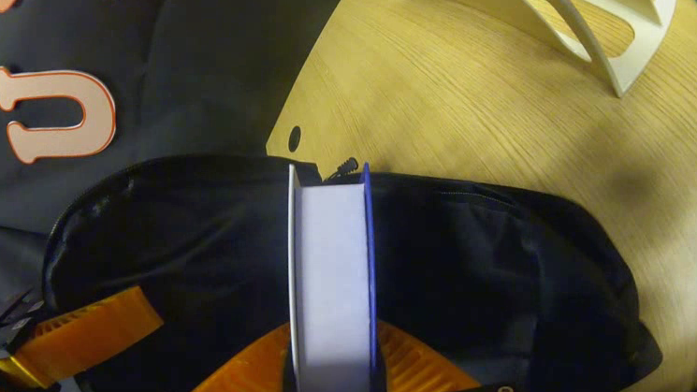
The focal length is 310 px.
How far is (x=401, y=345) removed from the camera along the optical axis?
10.8 centimetres

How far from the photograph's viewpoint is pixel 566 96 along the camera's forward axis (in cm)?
16.6

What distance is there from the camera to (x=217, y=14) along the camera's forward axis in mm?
391

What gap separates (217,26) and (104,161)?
45.4 centimetres

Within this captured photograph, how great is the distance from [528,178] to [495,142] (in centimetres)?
4.6

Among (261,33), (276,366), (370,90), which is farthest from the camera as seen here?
(261,33)

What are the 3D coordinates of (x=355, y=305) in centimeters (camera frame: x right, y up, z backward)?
(0.3, -4.7, -10.7)

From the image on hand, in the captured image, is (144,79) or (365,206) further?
(144,79)

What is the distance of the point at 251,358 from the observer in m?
0.10

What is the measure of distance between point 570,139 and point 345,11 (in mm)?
475

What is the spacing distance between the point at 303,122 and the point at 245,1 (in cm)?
29.0

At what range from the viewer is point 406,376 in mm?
84

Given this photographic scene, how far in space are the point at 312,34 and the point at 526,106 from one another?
0.48m

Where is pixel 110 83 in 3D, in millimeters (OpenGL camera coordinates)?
(-442, 248, -395)

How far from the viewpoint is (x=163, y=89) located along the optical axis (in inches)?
18.73

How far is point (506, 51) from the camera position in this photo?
20.9cm

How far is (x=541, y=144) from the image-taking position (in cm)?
18.9

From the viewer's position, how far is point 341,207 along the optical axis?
0.396 ft

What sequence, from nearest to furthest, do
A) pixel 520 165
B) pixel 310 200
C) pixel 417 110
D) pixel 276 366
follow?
pixel 276 366, pixel 310 200, pixel 520 165, pixel 417 110

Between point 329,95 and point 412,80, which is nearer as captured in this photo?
point 412,80

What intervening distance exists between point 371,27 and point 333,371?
1.543ft

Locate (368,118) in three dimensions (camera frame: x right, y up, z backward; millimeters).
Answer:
(27, 116, -384)

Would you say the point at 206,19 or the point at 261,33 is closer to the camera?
the point at 206,19
